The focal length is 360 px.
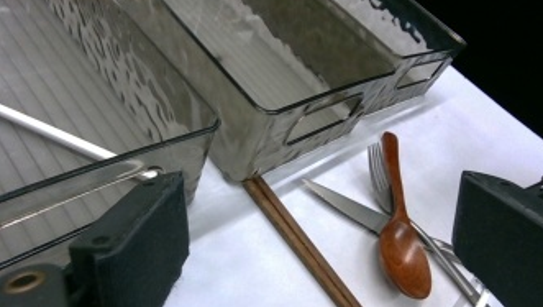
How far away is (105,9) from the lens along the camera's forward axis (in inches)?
9.65

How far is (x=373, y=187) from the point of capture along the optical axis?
30.7 centimetres

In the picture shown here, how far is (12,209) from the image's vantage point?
13.4cm

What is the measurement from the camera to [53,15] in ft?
1.03

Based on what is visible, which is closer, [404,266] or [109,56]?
[404,266]

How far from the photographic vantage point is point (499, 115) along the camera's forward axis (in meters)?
0.49

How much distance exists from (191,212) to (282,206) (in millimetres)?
65

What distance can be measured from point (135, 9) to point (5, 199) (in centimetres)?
18.7

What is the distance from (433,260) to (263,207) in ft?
0.48

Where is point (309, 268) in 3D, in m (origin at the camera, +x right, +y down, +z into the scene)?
(0.026, 0.077, 0.235)

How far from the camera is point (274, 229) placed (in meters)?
0.25

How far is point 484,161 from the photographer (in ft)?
1.31

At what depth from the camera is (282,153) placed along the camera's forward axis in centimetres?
26.6

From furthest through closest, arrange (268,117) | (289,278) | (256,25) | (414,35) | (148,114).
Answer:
(414,35) > (256,25) > (148,114) > (289,278) > (268,117)

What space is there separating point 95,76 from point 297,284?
218 mm

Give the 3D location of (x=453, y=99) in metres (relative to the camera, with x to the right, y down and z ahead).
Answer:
(0.248, -0.074, 0.472)

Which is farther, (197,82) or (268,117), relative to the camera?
(197,82)

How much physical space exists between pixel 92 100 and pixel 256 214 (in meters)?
0.15

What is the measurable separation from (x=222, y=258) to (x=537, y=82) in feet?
3.53

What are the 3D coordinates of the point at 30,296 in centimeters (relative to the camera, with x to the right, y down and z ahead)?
(-3.8, 2.3, 5.8)

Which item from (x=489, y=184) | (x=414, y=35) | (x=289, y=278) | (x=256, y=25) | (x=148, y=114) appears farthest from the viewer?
(x=414, y=35)

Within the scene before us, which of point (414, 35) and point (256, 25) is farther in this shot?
point (414, 35)

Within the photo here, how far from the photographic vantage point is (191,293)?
20.3 centimetres
